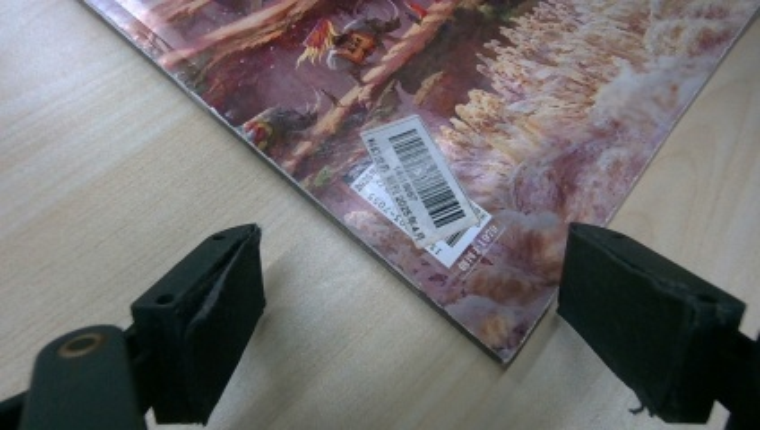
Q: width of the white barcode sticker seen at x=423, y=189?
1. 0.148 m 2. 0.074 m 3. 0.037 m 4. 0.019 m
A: 4
